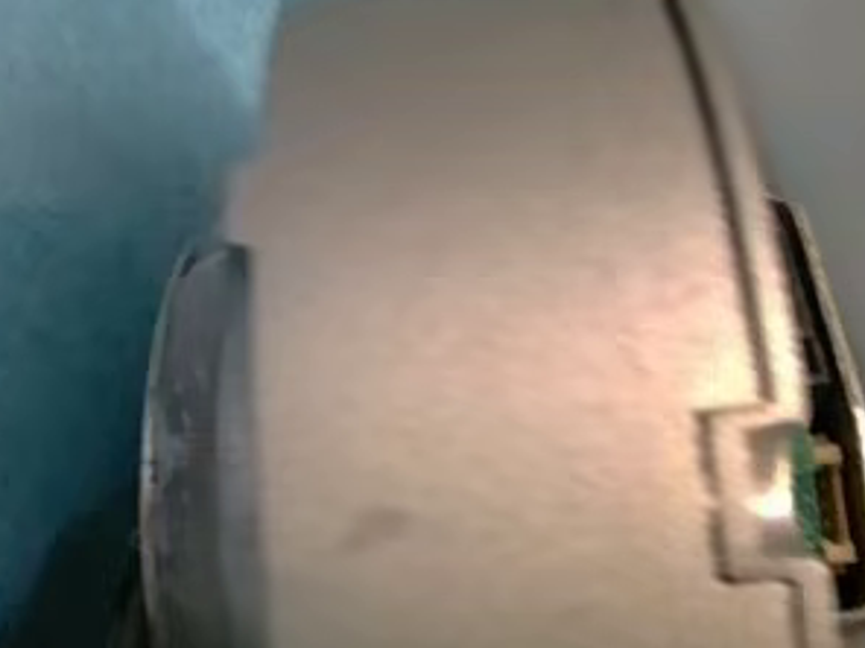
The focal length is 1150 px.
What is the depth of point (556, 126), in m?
0.070
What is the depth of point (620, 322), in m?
0.063
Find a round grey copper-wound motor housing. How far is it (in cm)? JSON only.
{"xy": [509, 608], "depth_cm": 5.9}
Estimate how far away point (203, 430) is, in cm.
6.9
